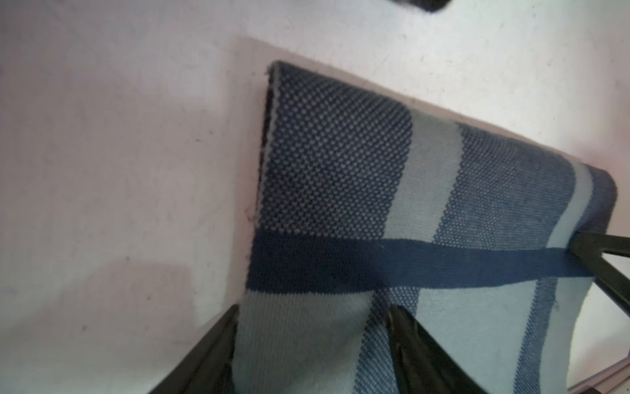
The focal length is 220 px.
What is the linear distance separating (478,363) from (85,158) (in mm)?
213

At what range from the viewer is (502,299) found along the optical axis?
0.441ft

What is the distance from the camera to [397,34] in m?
0.105

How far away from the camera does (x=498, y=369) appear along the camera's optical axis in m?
0.144

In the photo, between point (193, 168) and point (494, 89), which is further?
point (494, 89)

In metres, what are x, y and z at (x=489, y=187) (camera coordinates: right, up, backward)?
(0.084, 0.003, -0.107)

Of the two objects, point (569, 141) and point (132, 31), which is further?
point (569, 141)

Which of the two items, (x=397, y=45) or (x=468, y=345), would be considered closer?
(x=397, y=45)

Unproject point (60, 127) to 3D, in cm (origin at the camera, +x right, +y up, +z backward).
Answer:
(-7.8, 1.9, -6.7)

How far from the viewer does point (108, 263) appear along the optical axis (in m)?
0.077

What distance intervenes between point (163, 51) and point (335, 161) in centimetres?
6.7

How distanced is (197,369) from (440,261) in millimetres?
108

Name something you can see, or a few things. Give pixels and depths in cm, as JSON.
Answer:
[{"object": "scarf", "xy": [340, 188], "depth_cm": 8.2}]

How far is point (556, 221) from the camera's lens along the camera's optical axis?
0.139m

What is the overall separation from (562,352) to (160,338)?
29.0 centimetres

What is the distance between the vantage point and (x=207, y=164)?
0.276ft

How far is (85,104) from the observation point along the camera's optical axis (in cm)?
6.8

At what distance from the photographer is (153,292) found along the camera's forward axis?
0.274 ft
